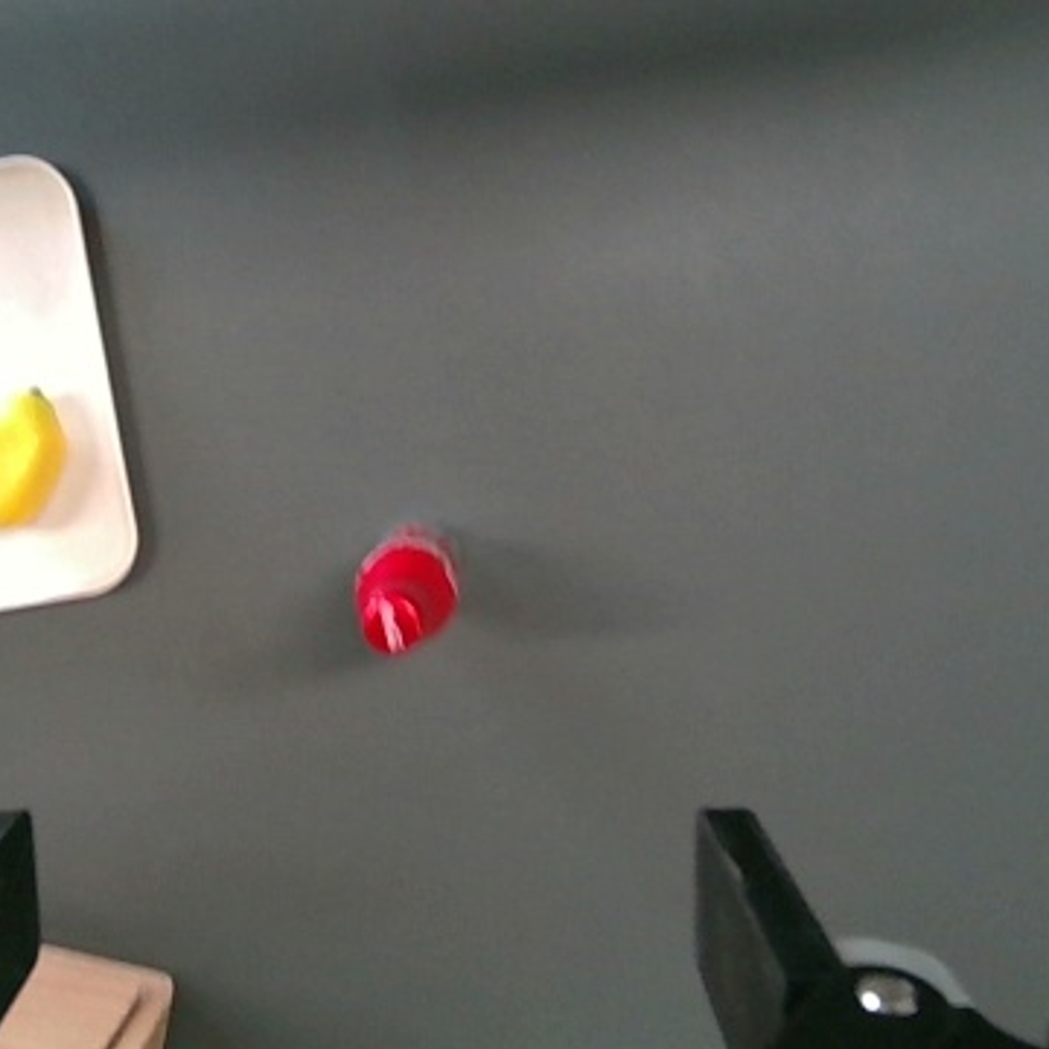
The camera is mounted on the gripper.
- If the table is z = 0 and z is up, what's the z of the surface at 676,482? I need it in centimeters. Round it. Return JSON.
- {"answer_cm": 0}
